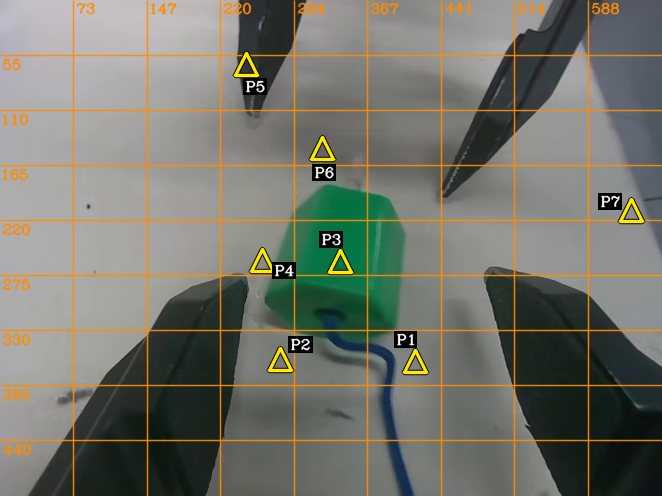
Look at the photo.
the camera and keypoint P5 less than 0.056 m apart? no
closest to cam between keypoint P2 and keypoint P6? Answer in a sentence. Out of keypoint P2 and keypoint P6, closest to the camera is keypoint P2.
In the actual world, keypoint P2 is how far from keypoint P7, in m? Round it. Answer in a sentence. The distance from keypoint P2 to keypoint P7 is 0.12 m.
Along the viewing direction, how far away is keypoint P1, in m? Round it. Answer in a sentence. The estimated depth of keypoint P1 from the camera is 0.10 m.
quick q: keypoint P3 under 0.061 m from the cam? no
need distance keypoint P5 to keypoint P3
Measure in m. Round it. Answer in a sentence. Between keypoint P5 and keypoint P3, the distance is 0.08 m.
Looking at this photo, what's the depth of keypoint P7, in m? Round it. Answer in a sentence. In camera coordinates, keypoint P7 has a depth of 0.13 m.
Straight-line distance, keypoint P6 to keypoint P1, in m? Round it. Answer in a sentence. The distance of keypoint P6 from keypoint P1 is about 0.07 m.
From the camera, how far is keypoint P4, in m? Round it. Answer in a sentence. The distance from the camera to keypoint P4 is 0.11 m.
